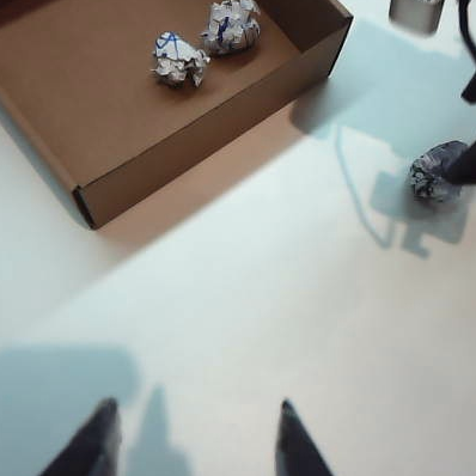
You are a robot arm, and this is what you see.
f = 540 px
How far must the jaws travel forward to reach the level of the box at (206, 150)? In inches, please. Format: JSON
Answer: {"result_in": 10.3}
